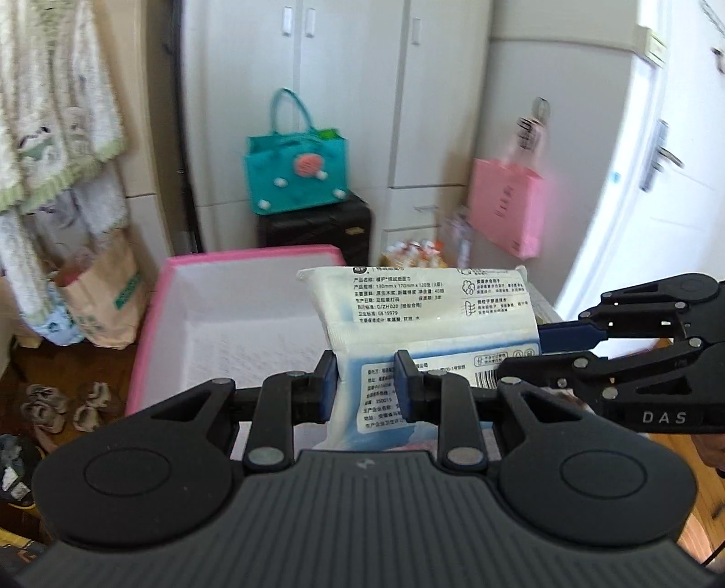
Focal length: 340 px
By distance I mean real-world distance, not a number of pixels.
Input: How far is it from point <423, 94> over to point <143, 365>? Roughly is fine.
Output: The distance is about 1169 mm.
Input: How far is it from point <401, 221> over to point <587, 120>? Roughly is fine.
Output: The distance is about 827 mm.
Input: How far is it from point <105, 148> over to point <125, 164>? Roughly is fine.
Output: The distance is about 196 mm.
